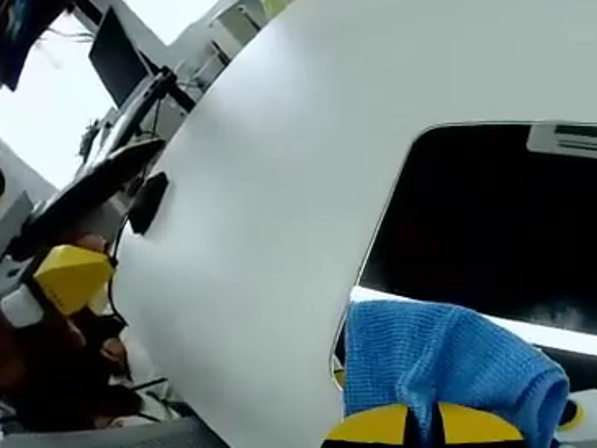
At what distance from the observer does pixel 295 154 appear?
0.296 metres

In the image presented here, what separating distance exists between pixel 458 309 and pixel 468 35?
252 millimetres

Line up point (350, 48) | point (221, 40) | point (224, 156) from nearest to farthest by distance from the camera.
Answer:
point (350, 48)
point (224, 156)
point (221, 40)

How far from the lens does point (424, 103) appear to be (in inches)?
8.75

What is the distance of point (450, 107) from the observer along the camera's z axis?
0.669 ft

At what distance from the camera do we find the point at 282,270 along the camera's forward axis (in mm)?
228

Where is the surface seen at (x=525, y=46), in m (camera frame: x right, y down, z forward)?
(0.155, -0.139, 0.190)

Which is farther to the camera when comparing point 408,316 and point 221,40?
point 221,40

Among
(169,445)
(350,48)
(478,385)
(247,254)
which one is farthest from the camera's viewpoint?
(350,48)

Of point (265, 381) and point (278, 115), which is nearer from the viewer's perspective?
point (265, 381)

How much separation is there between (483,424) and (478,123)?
0.166 metres

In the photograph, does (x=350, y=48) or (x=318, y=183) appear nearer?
(x=318, y=183)

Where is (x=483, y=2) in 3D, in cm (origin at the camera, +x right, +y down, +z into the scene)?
(16.3, -23.2, 25.9)

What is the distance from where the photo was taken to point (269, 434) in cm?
17.0

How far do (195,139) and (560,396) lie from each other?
1.943 feet

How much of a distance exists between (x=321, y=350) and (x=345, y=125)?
0.177 metres

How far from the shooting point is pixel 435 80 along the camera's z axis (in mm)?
229

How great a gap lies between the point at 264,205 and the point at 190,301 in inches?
4.26

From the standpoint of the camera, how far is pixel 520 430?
0.257 ft

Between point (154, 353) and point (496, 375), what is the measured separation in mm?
311

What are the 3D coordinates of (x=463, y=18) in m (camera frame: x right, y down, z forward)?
(0.139, -0.203, 0.260)

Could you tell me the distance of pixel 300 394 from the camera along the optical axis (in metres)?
0.169

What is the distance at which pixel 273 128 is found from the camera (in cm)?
35.8
